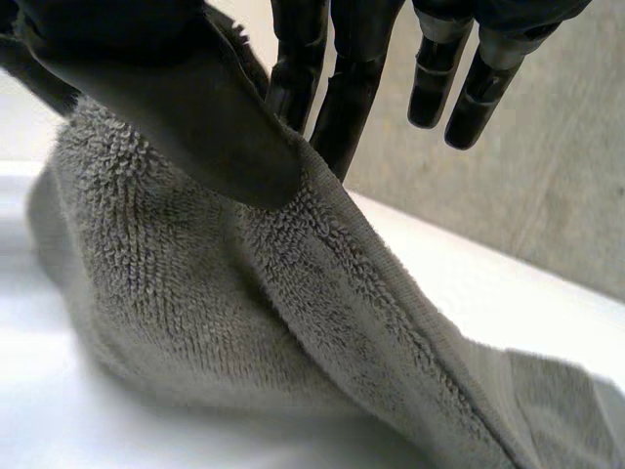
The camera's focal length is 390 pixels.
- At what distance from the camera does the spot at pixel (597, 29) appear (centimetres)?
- around 55.4 centimeters
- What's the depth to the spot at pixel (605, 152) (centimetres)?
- around 56.0 centimeters
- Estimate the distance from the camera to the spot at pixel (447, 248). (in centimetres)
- around 62.7 centimeters
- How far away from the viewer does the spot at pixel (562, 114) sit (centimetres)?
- around 59.3 centimeters
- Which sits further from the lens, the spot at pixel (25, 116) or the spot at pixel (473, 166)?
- the spot at pixel (473, 166)
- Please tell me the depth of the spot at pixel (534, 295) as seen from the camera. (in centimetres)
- around 51.3 centimeters
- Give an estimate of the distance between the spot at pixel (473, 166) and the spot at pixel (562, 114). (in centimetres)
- around 15.6 centimeters
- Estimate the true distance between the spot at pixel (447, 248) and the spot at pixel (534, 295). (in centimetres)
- around 14.9 centimeters
